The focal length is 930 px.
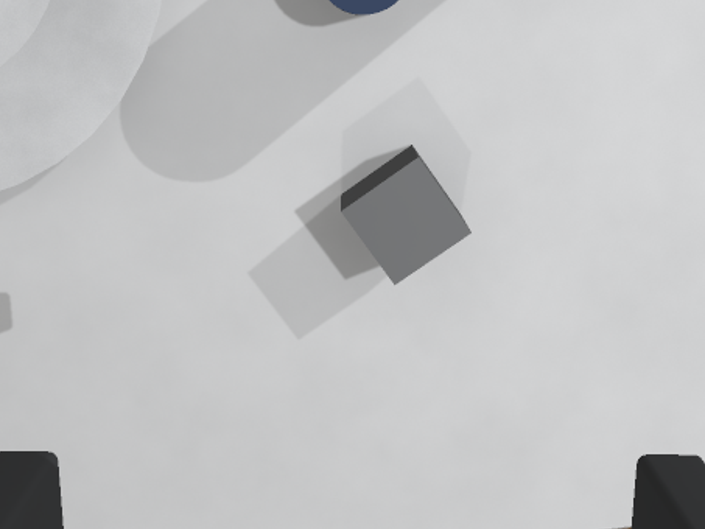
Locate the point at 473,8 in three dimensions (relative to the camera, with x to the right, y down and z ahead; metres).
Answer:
(0.057, -0.121, 0.440)

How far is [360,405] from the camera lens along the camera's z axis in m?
0.492

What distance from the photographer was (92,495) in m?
0.504

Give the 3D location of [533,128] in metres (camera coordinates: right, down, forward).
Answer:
(0.088, -0.066, 0.455)

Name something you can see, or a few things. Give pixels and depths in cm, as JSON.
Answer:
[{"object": "cube", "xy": [403, 215], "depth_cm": 42.2}]

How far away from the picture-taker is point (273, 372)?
0.487 meters

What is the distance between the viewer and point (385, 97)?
45.1 cm

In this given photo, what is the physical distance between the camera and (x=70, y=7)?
43.1 cm

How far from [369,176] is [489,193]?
0.199 feet

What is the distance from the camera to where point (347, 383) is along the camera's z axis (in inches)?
19.23

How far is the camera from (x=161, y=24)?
1.447 ft

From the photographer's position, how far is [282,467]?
501 mm
